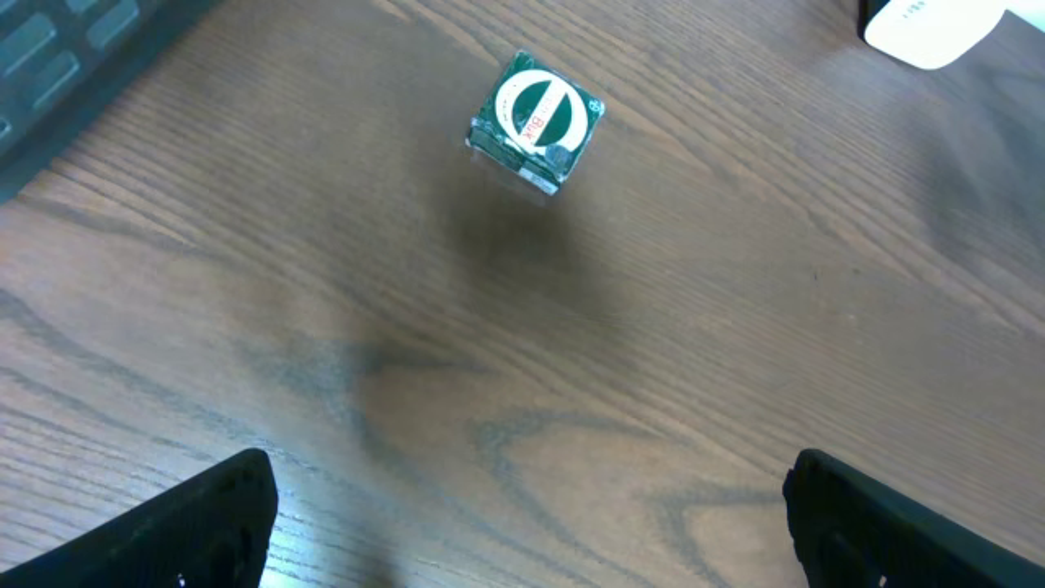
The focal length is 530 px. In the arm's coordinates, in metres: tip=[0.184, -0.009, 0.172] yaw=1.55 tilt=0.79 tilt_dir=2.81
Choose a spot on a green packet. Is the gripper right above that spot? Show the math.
Green packet: at (534, 121)
Where the gripper would land: (414, 460)
Error right in the image ≈ 0.052 m
Error up in the image ≈ 0.186 m
Image right, in the arm's axes = (cos(yaw), sin(yaw)) = (cos(1.55), sin(1.55)) = (0.021, 1.000)
Image up, in the arm's axes = (-sin(yaw), cos(yaw)) = (-1.000, 0.021)
Move = error right × image right + error up × image up = 0.052 × (0.021, 1.000) + 0.186 × (-1.000, 0.021) = (-0.185, 0.056) m
New position = tip + move = (0.184, -0.009) + (-0.185, 0.056) = (-0.001, 0.047) m
Distance to move = √((-0.185)² + 0.056²) = 0.193 m
Lined up (within 0.02 m)? 0.193 ≥ 0.02, so no
